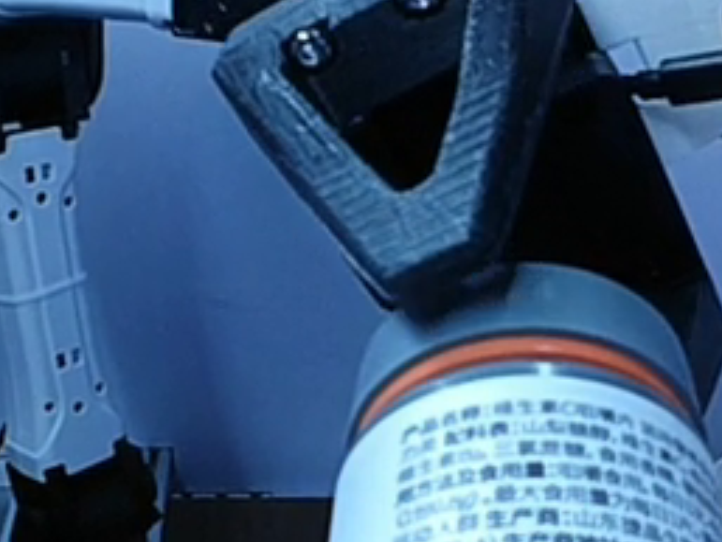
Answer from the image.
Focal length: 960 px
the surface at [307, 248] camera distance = 757 mm
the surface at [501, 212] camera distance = 120 mm
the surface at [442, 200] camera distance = 124 mm
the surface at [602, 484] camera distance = 94 mm
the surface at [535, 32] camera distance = 141 mm
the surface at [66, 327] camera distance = 520 mm
